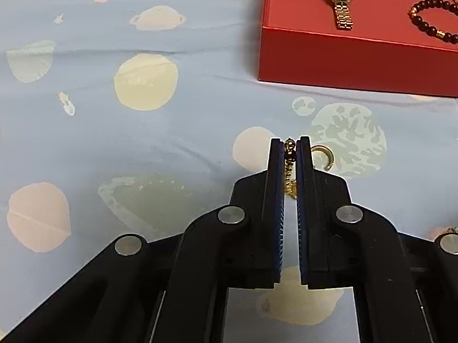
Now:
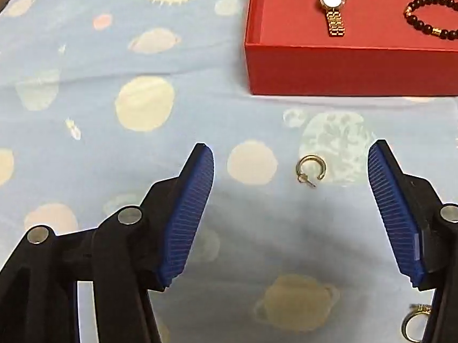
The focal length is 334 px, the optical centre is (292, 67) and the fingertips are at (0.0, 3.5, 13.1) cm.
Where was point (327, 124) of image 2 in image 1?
[336, 115]
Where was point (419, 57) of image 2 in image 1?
[423, 57]
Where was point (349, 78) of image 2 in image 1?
[360, 69]
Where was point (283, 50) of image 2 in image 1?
[296, 36]
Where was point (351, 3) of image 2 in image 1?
out of view
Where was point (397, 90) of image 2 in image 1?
[402, 88]
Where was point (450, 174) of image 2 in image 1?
[451, 172]
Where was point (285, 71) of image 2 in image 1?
[295, 59]
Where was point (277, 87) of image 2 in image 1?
[286, 74]
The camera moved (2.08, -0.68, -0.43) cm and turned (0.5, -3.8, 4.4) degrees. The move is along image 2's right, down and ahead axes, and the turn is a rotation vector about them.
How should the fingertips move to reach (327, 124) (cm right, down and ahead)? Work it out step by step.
Same point in image 1: (336, 115)
Lens distortion: small
With the camera's turn undone = (336, 115) rotated by (-0.5, 3.8, -4.4) degrees = (363, 114)
Shift in x = 363 - 327 = 36 px
Pixels from centre = 363 - 292 = 71 px
Depth = (focal length * move right - pixels from centre * move ahead) / shift = (334 * 2.08 - 71 * (-0.43)) / 36 = (694.72 - (-30.53)) / 36 = 725.25 / 36 = 20.1 cm
Right of the camera = (x - centre x) * depth / focal length = (327 - 292) * 20.1 / 334 = 2.1 cm
Down from the camera = (y - centre y) * depth / focal length = (124 - 67) * 20.1 / 334 = 3.4 cm
From the fingertips = (right, down, depth) - fingertips = (2.1, 3.4, 20.1) - (0.0, 3.5, 13.1) = (2.1, -0.1, 7.0) cm
Would the fingertips close on that exact spot? no
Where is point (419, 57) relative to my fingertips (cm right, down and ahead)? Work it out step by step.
Same point in image 1: (423, 57)
Lens distortion: too large to triangulate
Depth ~ 19.5 cm
Right of the camera ~ 7.8 cm
Down from the camera ~ -0.7 cm
From the fingertips = (right, down, depth) - fingertips = (7.8, -0.7, 19.5) - (0.0, 3.5, 13.1) = (7.8, -4.2, 6.4) cm
Would the fingertips close on that exact spot? no
